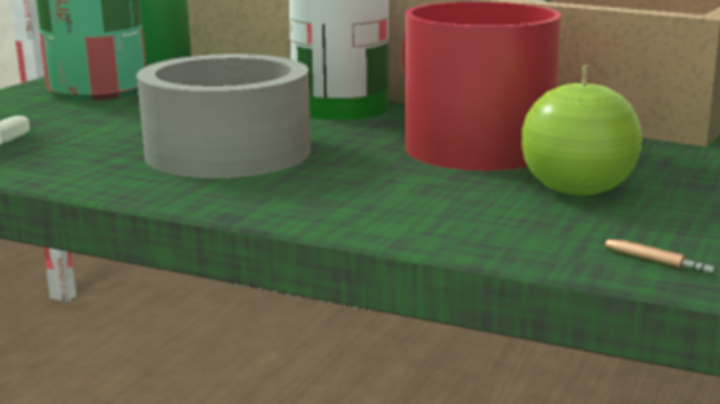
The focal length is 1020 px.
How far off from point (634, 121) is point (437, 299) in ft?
0.465

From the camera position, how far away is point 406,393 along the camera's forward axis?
2145 millimetres

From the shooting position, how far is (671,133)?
612 mm

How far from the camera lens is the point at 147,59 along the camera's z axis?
82.5 cm

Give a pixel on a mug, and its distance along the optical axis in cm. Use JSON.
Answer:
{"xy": [476, 79], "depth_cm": 54.8}

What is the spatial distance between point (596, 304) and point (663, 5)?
536 mm

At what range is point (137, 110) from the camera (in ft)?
2.289

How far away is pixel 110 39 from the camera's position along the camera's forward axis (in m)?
0.710

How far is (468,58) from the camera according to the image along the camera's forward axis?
21.45 inches

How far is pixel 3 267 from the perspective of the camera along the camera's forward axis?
283.3cm

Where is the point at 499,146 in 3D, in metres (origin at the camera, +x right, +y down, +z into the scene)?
(0.076, -0.031, 0.560)

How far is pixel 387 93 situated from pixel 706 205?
250mm

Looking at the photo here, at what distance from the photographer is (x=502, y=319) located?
1.433 ft

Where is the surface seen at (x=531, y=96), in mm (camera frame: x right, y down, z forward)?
(94, -58, 557)

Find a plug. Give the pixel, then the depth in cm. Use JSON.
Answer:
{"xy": [655, 256], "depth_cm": 43.3}
